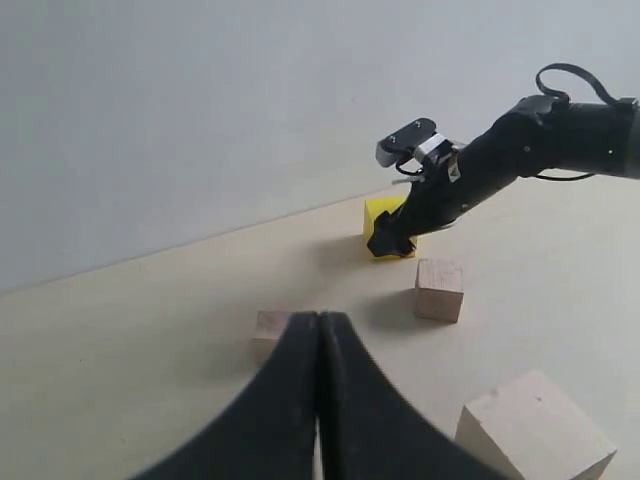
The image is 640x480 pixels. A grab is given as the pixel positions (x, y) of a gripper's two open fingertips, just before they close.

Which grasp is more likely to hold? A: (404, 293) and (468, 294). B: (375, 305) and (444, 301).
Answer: A

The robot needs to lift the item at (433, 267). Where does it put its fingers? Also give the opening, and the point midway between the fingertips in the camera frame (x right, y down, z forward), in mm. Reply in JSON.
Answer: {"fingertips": [[405, 290], [468, 297]], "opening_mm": 71, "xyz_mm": [139, 90, 580]}

